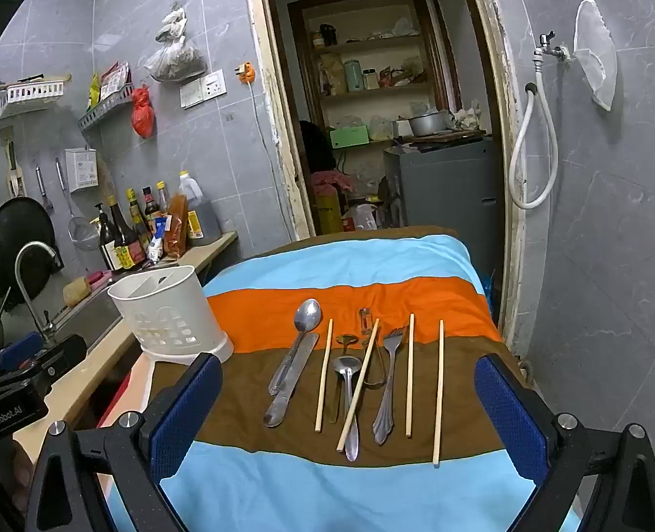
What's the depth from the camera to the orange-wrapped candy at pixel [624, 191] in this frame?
Not found.
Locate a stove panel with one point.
Stove panel not found.
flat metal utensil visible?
Yep.
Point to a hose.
[534, 151]
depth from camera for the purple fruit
Can't see any purple fruit.
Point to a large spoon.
[298, 341]
